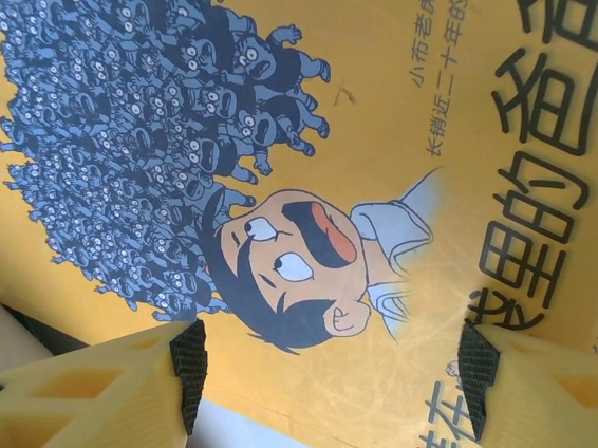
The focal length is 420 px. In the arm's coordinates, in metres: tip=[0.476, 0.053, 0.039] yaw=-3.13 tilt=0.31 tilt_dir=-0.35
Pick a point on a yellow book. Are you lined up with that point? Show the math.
Yellow book: at (415, 99)
Where the gripper would land: (345, 318)
Offset right in the image: about 0.013 m
Offset up in the image: about 0.054 m
Image right, in the arm's axes = (cos(yaw), sin(yaw)) = (cos(-3.13), sin(-3.13)) = (-1.000, -0.012)
Image up, in the arm's axes = (-sin(yaw), cos(yaw)) = (0.012, -1.000)
Move = offset right * image right + offset up * image up = 0.013 * (-1.000, -0.012) + 0.054 * (0.012, -1.000) = (-0.012, -0.054) m
Target = tip + move = (0.476, 0.053) + (-0.012, -0.054) = (0.464, -0.001) m
Length of the move = sqrt((-0.012)^2 + (-0.054)^2) = 0.055 m
Lined up (within 0.02 m)? 0.055 >= 0.02, so no
